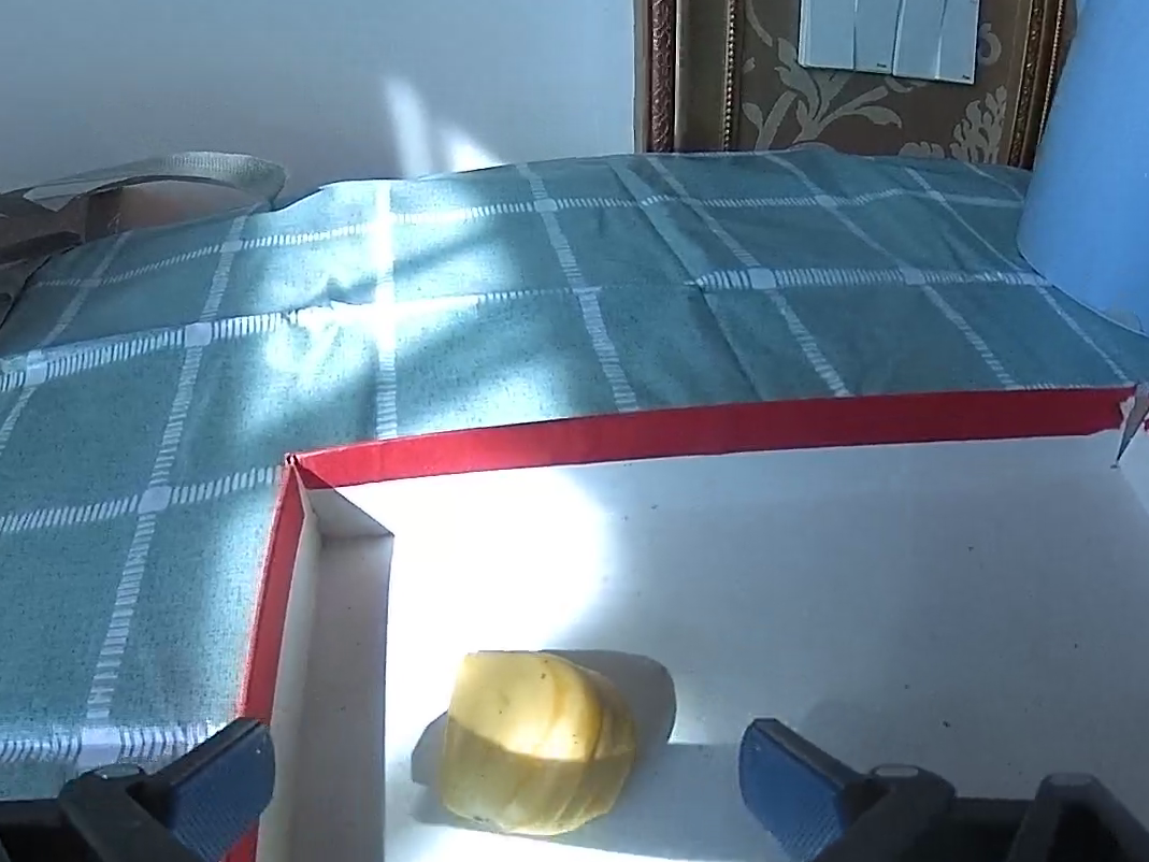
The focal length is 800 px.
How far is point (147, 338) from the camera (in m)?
0.35
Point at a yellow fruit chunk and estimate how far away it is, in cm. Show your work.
Location: (535, 735)
Opposite edges: (446, 726), (632, 763)
Apparent size = √((632 - 446)² + (763 - 726)²) = 190 px
Real size ≈ 4.3 cm
Distance = focal length · real size / apparent size = 800 · 4.3 / 190 = 18.1 cm
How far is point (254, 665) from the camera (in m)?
0.18
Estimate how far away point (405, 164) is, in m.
0.61
